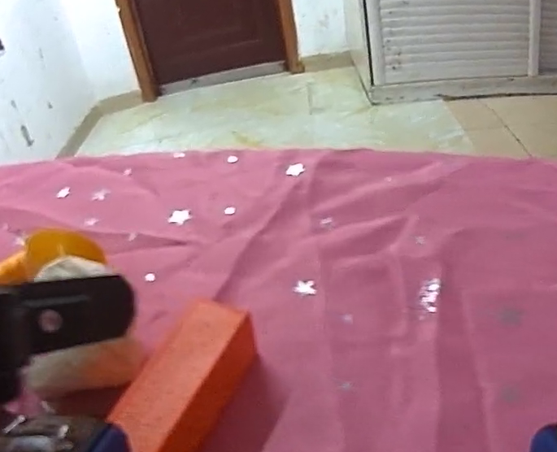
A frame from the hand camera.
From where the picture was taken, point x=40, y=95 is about 7.0ft away.
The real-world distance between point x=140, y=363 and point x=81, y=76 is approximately 9.2ft.
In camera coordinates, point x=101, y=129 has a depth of 8.5ft.
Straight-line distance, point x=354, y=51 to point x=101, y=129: 4.5ft.
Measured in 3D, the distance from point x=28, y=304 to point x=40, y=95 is 7.9ft.
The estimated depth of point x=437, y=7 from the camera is 6.2ft.
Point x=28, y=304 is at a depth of 0.3ft.
